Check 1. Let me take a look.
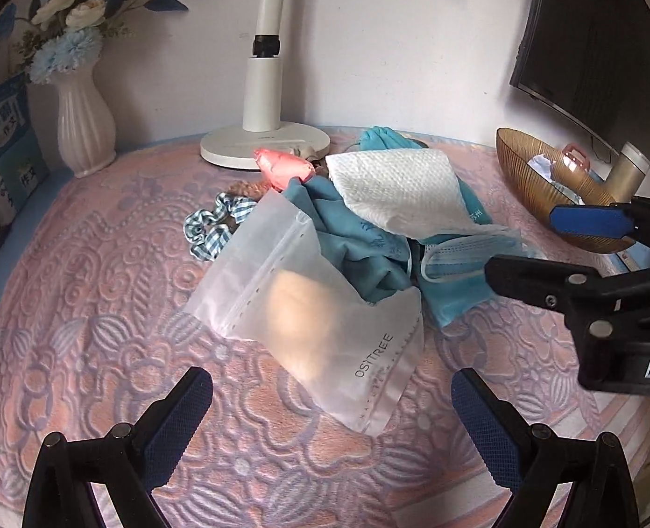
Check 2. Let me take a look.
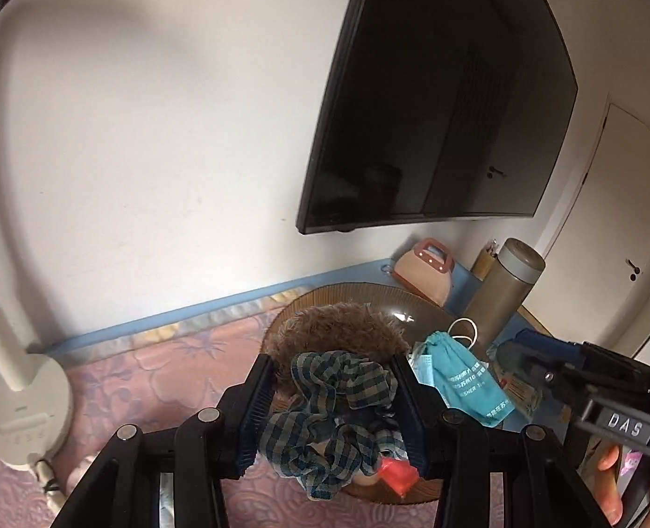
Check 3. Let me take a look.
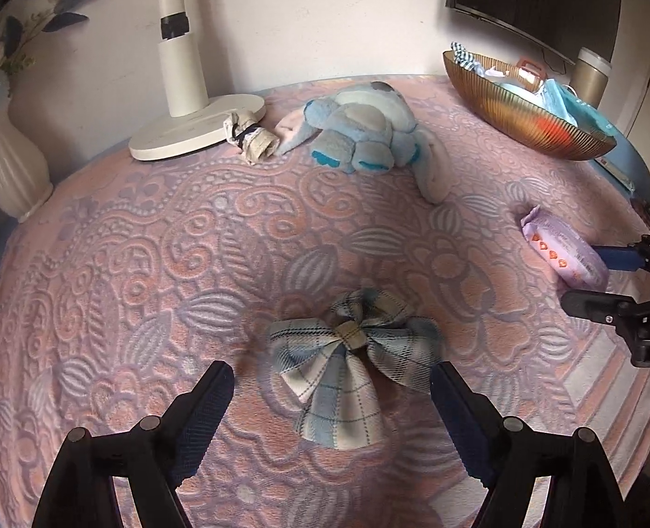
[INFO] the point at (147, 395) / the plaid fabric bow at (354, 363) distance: 4 inches
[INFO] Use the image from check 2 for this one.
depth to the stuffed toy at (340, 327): 4 inches
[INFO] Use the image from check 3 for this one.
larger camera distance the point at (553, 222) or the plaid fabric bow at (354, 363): The point at (553, 222)
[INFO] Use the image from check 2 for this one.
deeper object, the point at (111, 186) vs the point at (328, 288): The point at (328, 288)
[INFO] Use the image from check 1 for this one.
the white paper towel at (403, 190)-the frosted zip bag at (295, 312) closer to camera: The frosted zip bag
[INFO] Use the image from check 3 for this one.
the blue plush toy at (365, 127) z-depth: 7 inches
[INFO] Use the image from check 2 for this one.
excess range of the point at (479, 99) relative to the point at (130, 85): 5 inches
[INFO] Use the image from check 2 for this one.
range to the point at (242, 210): 14 inches
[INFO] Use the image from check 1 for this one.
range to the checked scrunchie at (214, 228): 7 inches
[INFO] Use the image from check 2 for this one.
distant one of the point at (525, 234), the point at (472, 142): The point at (525, 234)
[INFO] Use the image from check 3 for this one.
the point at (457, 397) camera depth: 3 inches
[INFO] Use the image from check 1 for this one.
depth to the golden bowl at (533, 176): 10 inches
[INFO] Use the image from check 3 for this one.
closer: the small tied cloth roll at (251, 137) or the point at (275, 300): The point at (275, 300)
